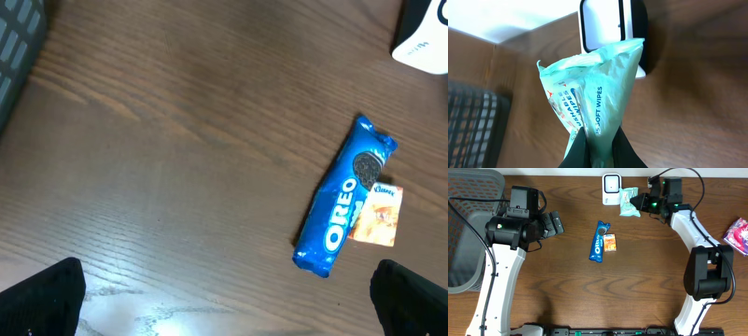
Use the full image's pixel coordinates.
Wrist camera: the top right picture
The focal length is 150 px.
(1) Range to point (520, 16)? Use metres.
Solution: 0.45 metres.
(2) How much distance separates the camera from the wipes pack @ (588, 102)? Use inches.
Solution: 3 inches.
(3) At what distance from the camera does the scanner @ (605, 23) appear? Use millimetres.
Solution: 198 millimetres.
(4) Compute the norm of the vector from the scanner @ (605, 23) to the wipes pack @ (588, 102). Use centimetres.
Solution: 15 centimetres.
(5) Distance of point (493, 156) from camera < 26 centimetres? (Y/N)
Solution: N.
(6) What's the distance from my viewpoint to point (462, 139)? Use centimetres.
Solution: 42 centimetres.
